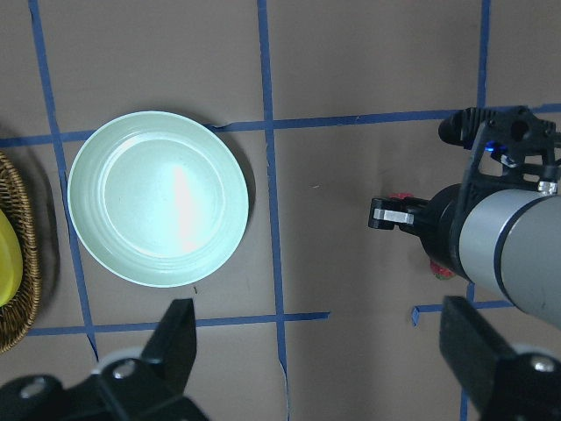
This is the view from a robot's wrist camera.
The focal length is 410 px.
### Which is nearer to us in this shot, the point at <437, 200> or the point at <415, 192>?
point at <437, 200>

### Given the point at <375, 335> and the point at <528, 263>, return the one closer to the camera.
point at <528, 263>

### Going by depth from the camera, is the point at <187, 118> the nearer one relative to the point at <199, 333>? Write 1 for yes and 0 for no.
1

